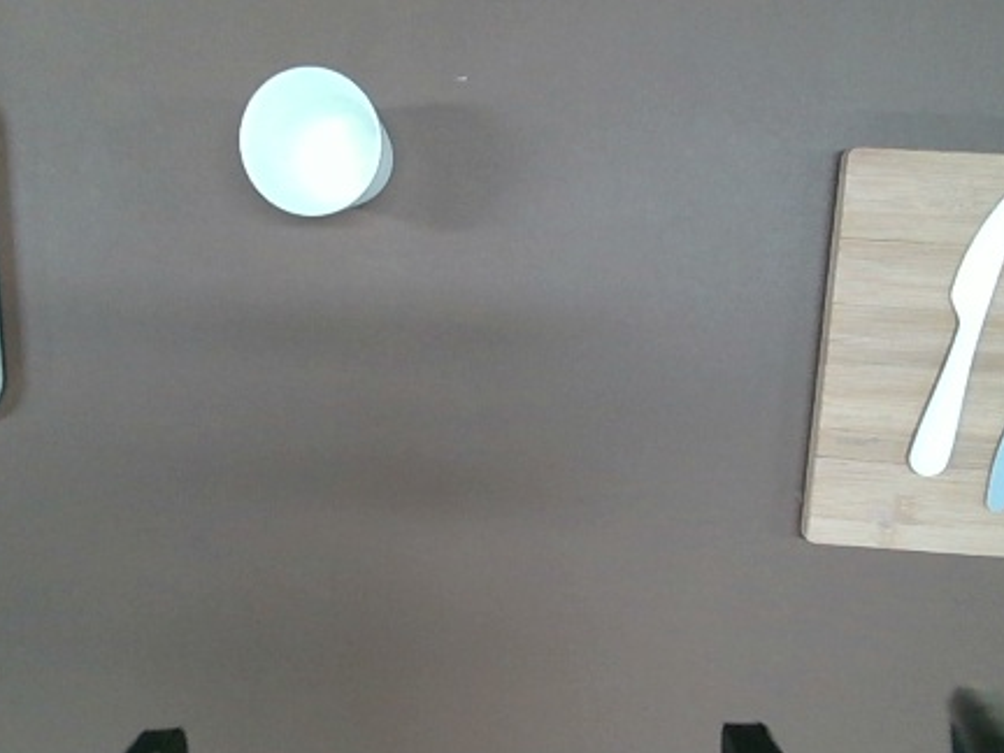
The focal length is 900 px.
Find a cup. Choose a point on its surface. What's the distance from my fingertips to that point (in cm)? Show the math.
Where the fingertips would meet: pixel (455, 737), depth ≈ 16.4 cm
Cup: pixel (314, 145), depth ≈ 49.7 cm
Ahead = object depth − fingertip depth = 49.7 − 16.4 = 33.3 cm
Right of the fingertips ≈ -10.0 cm
Down from the fingertips ≈ -20.7 cm
Distance = √(ahead² + right² + down²) = √(33.3² + (-10.0)² + (-20.7)²) = 40.5 cm
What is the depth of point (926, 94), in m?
0.517
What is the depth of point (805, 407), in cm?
55.1
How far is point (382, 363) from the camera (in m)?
0.568
